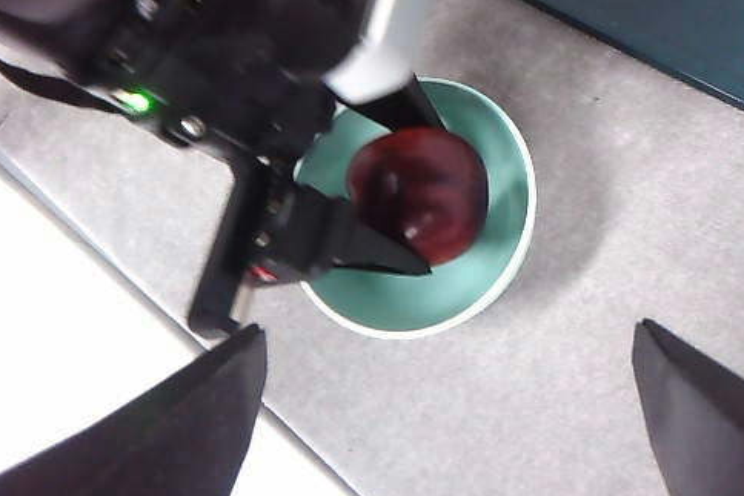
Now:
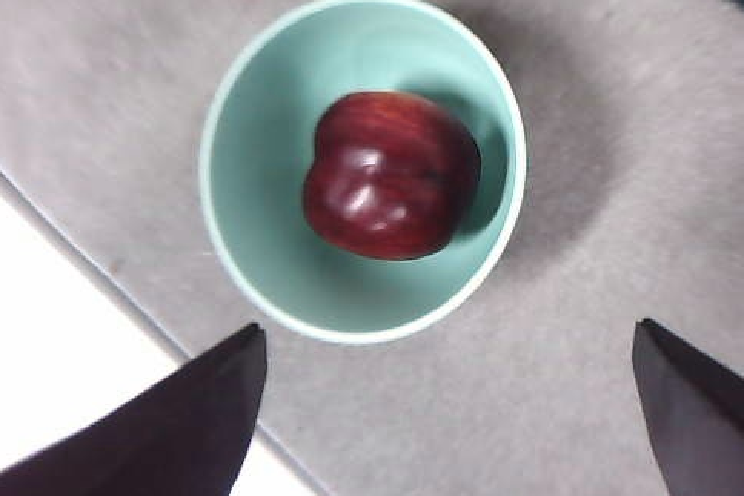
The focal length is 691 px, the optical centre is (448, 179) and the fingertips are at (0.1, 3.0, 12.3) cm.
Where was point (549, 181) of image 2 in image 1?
[556, 226]
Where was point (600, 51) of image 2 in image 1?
[590, 125]
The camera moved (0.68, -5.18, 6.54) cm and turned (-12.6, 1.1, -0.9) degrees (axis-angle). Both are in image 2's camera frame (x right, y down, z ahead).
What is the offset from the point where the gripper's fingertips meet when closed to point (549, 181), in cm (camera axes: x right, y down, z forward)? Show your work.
In image 1: (556, 226)
Lens distortion: small
Without the rotation = (556, 226) rotated by (12.6, -1.1, 0.9) degrees = (544, 75)
Parallax in y = 75 − 181 = -106 px
Pixels from centre = 75 − 179 = -104 px
Depth = (focal length × move down − pixels from centre × move ahead) / parallax = (691 × (-5.18) − (-104) × 6.54) / (-106) = (-3579.38 − (-680.16)) / (-106) = -2899.22 / (-106) = 27.4 cm
Right of the camera = (x − centre x) × depth / focal length = (549 − 448) × 27.4 / 691 = 4.0 cm
Down from the camera = (y − centre y) × depth / focal length = (181 − 179) × 27.4 / 691 = 0.1 cm
From the fingertips = (right, down, depth) − fingertips = (4.0, 0.1, 27.4) − (0.1, 3.0, 12.3) = (3.9, -2.9, 15.1) cm
Would the fingertips close on that exact spot? no
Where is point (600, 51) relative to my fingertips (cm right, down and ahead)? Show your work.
In image 1: (590, 125)
Lens distortion: small
Without the rotation = (590, 125) rotated by (12.6, -1.1, 0.9) degrees = (584, -30)
Parallax in y = -30 − 51 = -81 px
Pixels from centre = -30 − 179 = -209 px
Depth = (focal length × move down − pixels from centre × move ahead) / parallax = (691 × (-5.18) − (-209) × 6.54) / (-81) = (-3579.38 − (-1366.86)) / (-81) = -2212.52 / (-81) = 27.3 cm
Right of the camera = (x − centre x) × depth / focal length = (600 − 448) × 27.3 / 691 = 6.0 cm
Down from the camera = (y − centre y) × depth / focal length = (51 − 179) × 27.3 / 691 = -5.1 cm
From the fingertips = (right, down, depth) − fingertips = (6.0, -5.1, 27.3) − (0.1, 3.0, 12.3) = (5.9, -8.1, 15.0) cm
Would the fingertips close on that exact spot? no
